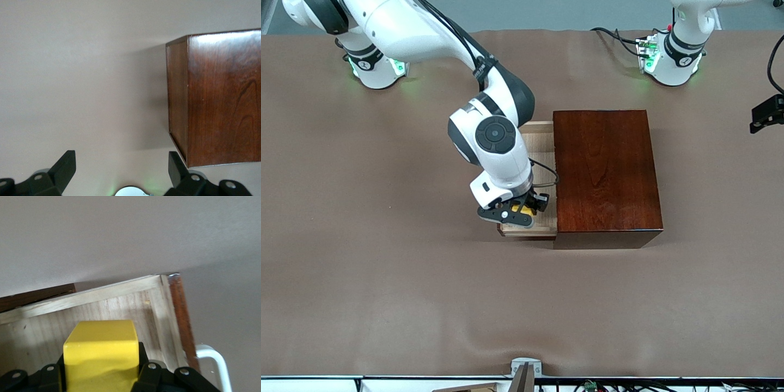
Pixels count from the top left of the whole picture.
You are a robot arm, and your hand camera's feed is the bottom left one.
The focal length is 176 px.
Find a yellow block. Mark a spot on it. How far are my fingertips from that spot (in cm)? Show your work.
Where the fingertips would meet: pixel (105, 350), depth ≈ 16.4 cm
Yellow block: pixel (100, 351), depth ≈ 11.6 cm
Forward = object depth - fingertip depth = 11.6 - 16.4 = -4.8 cm
Right of the fingertips ≈ 0.0 cm
Down from the fingertips ≈ -1.7 cm
Straight-line distance = √(forward² + right² + down²) = √((-4.8)² + 0.0² + (-1.7)²) = 5.1 cm
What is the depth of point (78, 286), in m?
0.318
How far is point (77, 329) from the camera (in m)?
0.140
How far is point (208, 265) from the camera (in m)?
0.285
